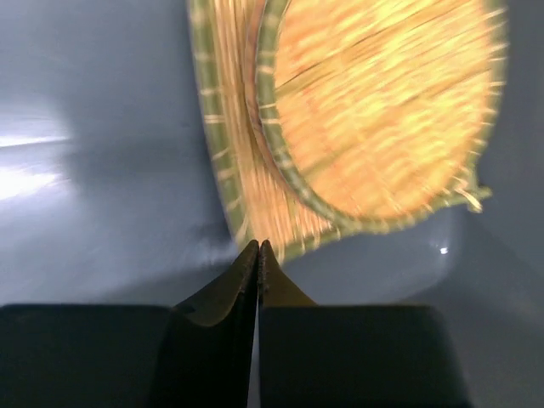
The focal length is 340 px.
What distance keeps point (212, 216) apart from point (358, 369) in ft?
0.585

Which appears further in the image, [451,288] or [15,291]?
[451,288]

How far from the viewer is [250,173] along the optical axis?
0.624 feet

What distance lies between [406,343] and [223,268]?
7.50 inches

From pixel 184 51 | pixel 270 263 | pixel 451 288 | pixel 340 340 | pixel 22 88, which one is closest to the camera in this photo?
pixel 340 340

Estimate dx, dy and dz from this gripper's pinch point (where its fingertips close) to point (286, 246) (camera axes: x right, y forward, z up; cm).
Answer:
(1.5, 6.3, -0.8)

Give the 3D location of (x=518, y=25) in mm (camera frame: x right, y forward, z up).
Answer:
(165, 222, 121)

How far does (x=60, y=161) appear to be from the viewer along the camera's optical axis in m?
0.162

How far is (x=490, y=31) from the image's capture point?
0.215 metres

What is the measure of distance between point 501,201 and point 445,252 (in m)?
0.065

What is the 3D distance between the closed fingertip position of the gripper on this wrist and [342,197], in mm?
72

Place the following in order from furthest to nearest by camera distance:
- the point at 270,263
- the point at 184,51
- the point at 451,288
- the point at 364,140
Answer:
1. the point at 451,288
2. the point at 364,140
3. the point at 184,51
4. the point at 270,263

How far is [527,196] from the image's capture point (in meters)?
0.246

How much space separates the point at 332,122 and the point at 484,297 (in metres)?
0.205

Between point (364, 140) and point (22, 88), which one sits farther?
point (364, 140)

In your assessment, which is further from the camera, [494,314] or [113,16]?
[494,314]

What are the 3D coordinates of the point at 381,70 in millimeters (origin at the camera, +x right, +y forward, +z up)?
(64, 195, 80)

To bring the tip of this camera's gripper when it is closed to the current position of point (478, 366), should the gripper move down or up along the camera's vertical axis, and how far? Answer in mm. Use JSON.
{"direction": "down", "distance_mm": 89}

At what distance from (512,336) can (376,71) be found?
213mm

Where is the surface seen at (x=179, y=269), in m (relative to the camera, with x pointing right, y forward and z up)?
(-0.056, 0.202, -0.037)

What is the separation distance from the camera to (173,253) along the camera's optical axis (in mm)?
198

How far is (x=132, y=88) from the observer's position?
167 mm

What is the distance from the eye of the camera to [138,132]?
0.569 feet

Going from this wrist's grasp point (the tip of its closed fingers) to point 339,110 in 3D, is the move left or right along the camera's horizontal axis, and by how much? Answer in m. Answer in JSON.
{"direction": "right", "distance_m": 0.044}

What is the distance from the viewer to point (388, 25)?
0.617 feet

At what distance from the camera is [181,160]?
0.187 metres
